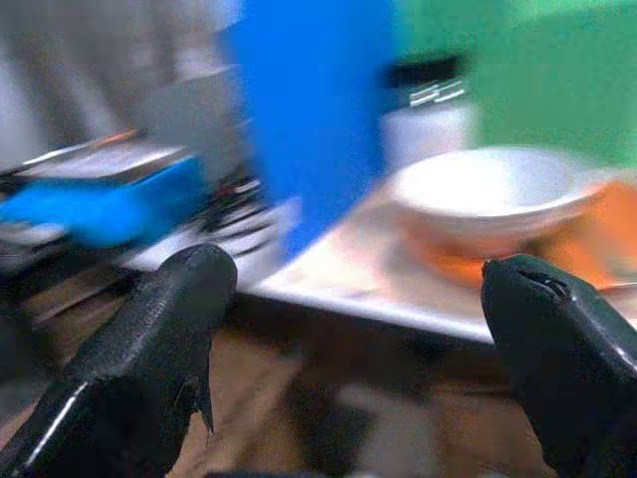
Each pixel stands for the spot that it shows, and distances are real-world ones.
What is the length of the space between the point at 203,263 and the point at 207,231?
1.480 ft

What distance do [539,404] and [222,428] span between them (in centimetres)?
47.4

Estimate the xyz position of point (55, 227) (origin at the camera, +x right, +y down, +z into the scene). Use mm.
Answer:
(-297, -13, 450)

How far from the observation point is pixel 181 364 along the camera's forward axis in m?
0.071

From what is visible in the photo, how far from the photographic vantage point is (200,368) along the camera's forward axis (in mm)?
78

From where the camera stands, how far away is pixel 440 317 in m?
0.313

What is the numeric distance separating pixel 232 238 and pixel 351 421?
516mm

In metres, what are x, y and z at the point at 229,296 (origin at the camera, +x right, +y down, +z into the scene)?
(-0.022, 0.013, 0.095)

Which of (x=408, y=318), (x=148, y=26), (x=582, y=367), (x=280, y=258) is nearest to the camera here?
(x=582, y=367)

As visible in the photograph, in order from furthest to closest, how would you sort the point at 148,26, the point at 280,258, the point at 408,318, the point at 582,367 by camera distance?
1. the point at 148,26
2. the point at 280,258
3. the point at 408,318
4. the point at 582,367

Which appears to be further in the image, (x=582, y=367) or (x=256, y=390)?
(x=256, y=390)

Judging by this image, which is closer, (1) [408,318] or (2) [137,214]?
(1) [408,318]

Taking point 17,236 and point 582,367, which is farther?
point 17,236

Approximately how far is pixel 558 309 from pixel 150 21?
3.263ft

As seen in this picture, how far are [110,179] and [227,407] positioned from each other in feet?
1.029

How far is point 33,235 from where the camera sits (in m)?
0.441

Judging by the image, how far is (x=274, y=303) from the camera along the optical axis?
376 millimetres

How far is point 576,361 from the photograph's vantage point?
6.5cm

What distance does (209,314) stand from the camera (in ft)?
0.270

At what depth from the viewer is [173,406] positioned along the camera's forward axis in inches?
2.72

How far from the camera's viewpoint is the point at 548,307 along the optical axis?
72 mm

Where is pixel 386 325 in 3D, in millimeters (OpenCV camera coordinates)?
(52, 69, 323)
